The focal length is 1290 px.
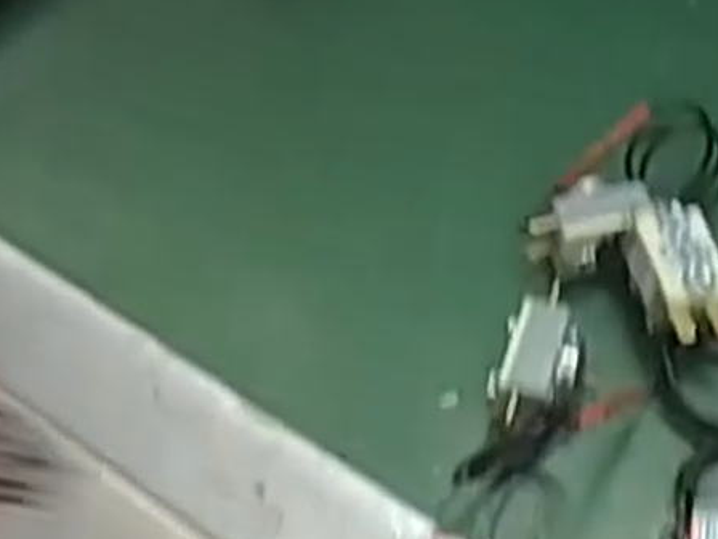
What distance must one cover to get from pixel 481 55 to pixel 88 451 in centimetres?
32.1

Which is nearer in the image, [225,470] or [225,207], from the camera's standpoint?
[225,470]

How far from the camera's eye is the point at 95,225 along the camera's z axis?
57.7 centimetres

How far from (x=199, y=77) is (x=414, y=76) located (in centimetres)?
10.9

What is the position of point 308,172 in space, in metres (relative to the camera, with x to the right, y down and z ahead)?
(-0.025, -0.048, 0.646)

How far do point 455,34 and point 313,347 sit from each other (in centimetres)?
18.3

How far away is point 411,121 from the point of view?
664 millimetres

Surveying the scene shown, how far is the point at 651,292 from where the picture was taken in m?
0.451

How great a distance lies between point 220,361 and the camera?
58.0cm

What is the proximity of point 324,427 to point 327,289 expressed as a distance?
68 millimetres

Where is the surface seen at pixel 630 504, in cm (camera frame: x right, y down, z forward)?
(9.7, 8.4, 45.3)

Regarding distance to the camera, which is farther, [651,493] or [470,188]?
[470,188]

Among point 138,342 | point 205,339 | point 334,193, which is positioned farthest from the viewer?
point 334,193

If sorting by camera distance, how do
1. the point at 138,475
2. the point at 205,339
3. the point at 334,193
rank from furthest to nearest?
the point at 334,193 > the point at 205,339 > the point at 138,475

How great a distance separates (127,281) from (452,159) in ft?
0.614

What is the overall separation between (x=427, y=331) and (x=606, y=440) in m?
0.188

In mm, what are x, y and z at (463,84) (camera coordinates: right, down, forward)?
(54, -95, 668)

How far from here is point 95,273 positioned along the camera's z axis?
56.6 cm

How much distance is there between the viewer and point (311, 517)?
436mm

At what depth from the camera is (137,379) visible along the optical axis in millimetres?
471

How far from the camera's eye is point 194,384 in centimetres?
47.2

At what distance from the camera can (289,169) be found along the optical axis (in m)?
0.643
